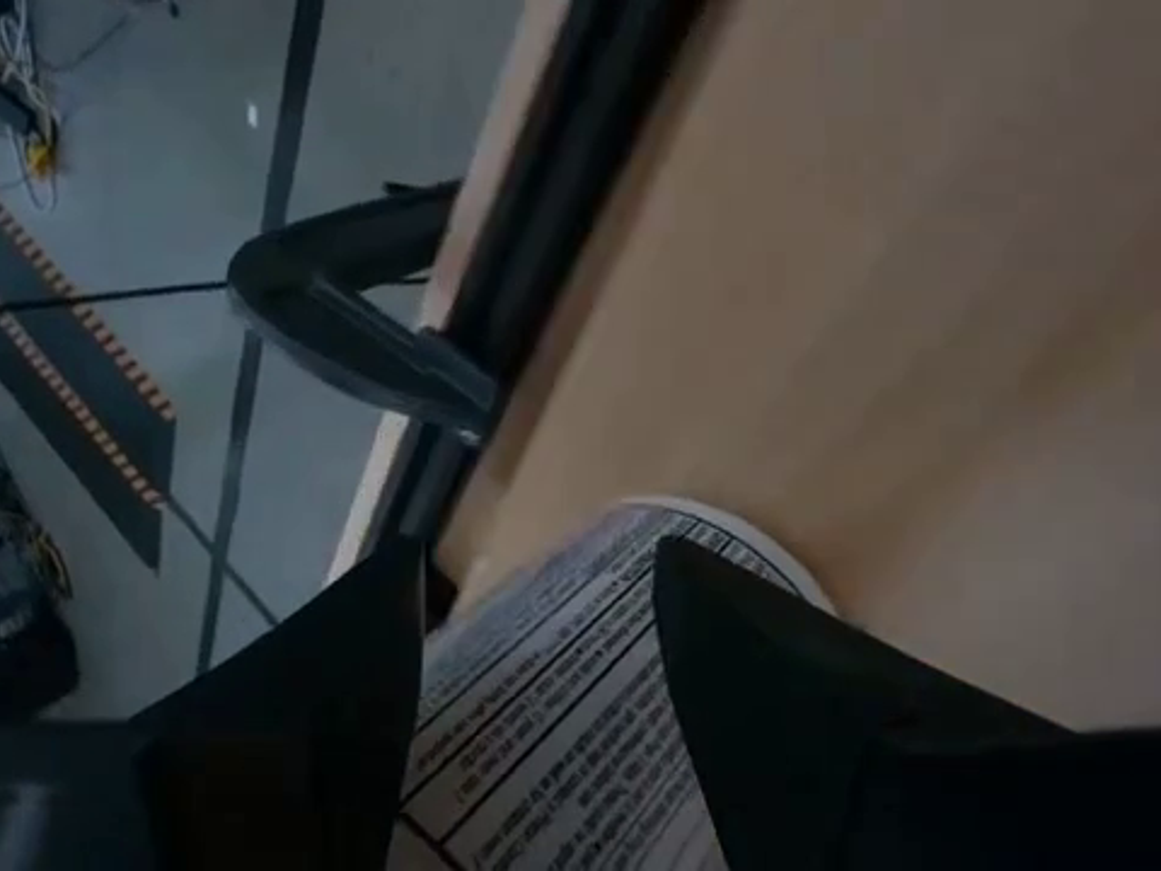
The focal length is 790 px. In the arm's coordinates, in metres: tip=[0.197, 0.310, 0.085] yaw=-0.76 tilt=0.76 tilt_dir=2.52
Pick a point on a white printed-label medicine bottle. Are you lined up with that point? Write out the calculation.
White printed-label medicine bottle: pixel (586, 690)
Where the gripper would land, going straight down: (725, 462)
Gap right in the image: about 0.008 m (as if seen from straight overhead; perspective puts the point's pixel left of the landing spot)
Gap up in the image: about -0.014 m
Image right, in the arm's axes = (cos(yaw), sin(yaw)) = (cos(-0.76), sin(-0.76)) = (0.725, -0.689)
Image up, in the arm's axes = (-sin(yaw), cos(yaw)) = (0.689, 0.725)
Move = gap right * image right + gap up * image up = 0.008 * (0.725, -0.689) + (-0.014) * (0.689, 0.725) = (-0.004, -0.016) m
Target = tip + move = (0.197, 0.310) + (-0.004, -0.016) = (0.193, 0.294) m
Length of the move = sqrt((-0.004)^2 + (-0.016)^2) = 0.016 m
Lined up (within 0.02 m)? 0.016 < 0.02, so yes
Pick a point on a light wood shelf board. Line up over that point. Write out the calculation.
Light wood shelf board: pixel (913, 315)
Where the gripper would land, going straight down: (725, 462)
Gap right in the image: about 0.026 m
Gap up in the image: about 0.033 m
Image right, in the arm's axes = (cos(yaw), sin(yaw)) = (cos(-0.76), sin(-0.76)) = (0.725, -0.689)
Image up, in the arm's axes = (-sin(yaw), cos(yaw)) = (0.689, 0.725)
Move = gap right * image right + gap up * image up = 0.026 * (0.725, -0.689) + 0.033 * (0.689, 0.725) = (0.042, 0.006) m
Target = tip + move = (0.197, 0.310) + (0.042, 0.006) = (0.239, 0.316) m
Length of the move = sqrt(0.042^2 + 0.006^2) = 0.042 m
Lined up before moving (within 0.02 m)? 0.042 >= 0.02, so no
